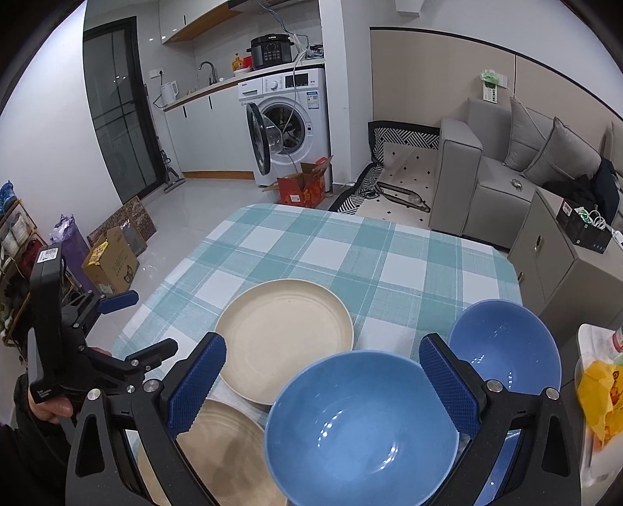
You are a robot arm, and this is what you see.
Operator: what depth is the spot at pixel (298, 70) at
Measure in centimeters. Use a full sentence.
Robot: The spot at pixel (298, 70) sits 100.6 cm from the camera.
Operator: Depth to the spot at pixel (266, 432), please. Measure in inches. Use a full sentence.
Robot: From where the picture was taken, the spot at pixel (266, 432) is about 6.5 in away.
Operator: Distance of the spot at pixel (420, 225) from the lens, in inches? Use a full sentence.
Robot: Along the camera's viewing axis, the spot at pixel (420, 225) is 49.0 in out.
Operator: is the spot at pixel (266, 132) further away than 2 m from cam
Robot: No
